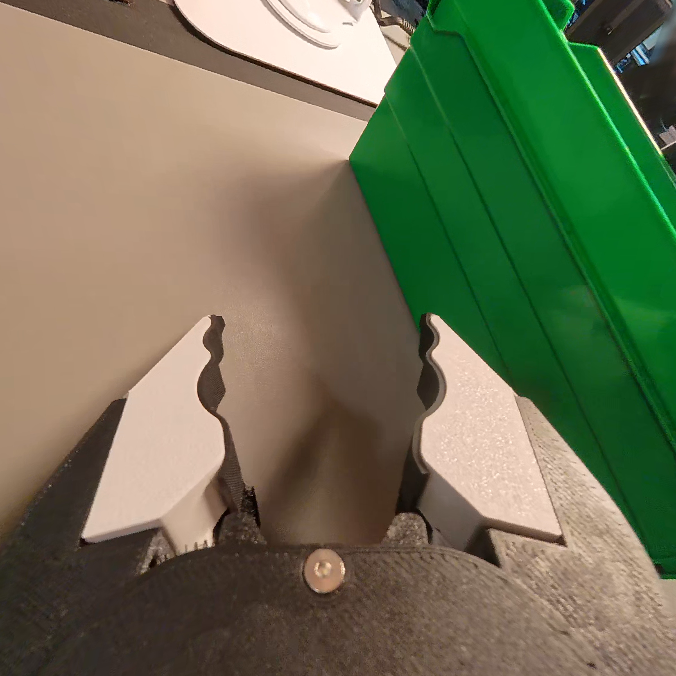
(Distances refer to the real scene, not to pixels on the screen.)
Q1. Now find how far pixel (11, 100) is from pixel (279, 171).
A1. The distance is about 12.6 centimetres.

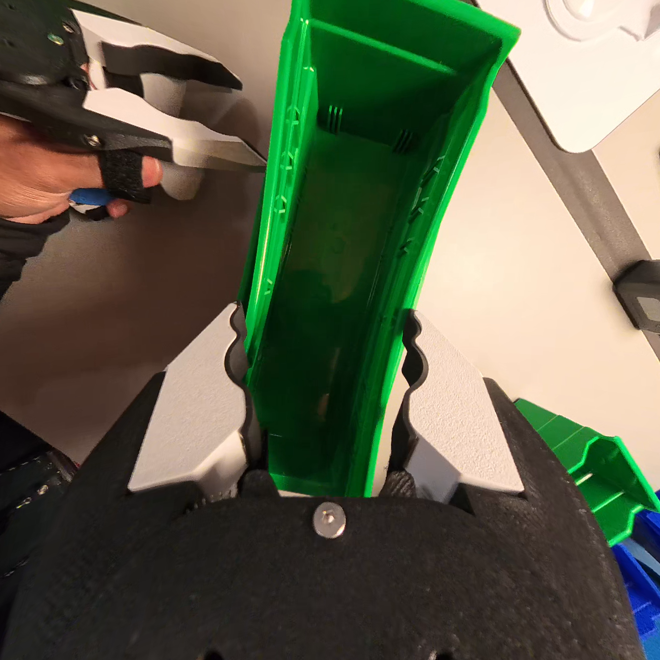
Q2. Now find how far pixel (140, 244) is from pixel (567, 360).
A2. The distance is about 47.3 centimetres.

